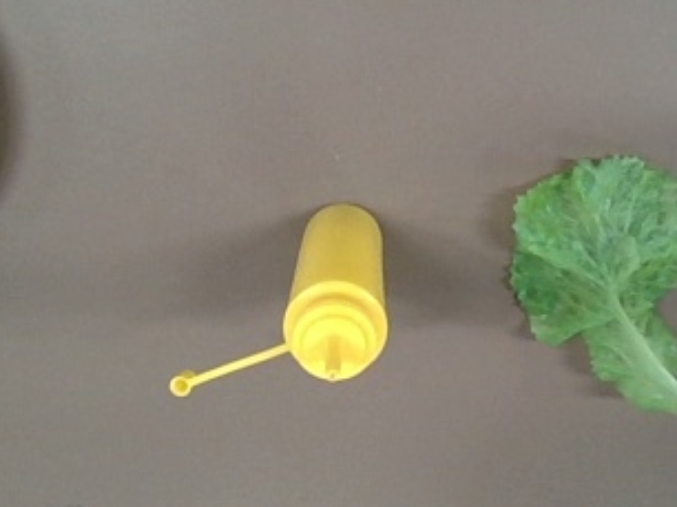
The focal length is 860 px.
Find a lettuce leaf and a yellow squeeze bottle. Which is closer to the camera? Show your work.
Lettuce leaf: at (605, 240), depth ~ 50.4 cm
Yellow squeeze bottle: at (335, 319), depth ~ 37.3 cm
Compare the depths: 37.3 < 50.4
Closer: yellow squeeze bottle
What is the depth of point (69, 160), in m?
0.51
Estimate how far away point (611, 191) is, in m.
0.50
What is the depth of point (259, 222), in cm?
51.7
